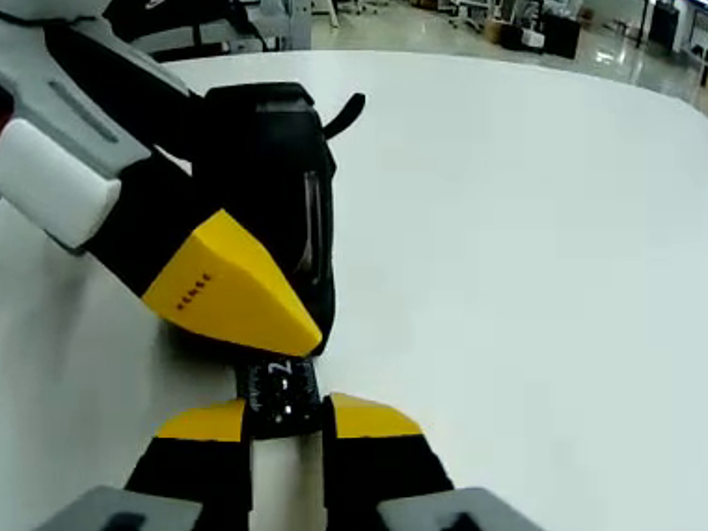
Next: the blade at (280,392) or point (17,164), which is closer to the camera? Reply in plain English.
Point (17,164), by the look of it.

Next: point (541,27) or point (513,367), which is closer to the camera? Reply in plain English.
Point (513,367), by the look of it.

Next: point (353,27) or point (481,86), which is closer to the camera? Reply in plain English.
Point (481,86), by the look of it.

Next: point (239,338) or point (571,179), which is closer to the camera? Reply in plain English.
Point (239,338), by the look of it.

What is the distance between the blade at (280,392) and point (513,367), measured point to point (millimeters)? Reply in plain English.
Best guess: 96 mm.

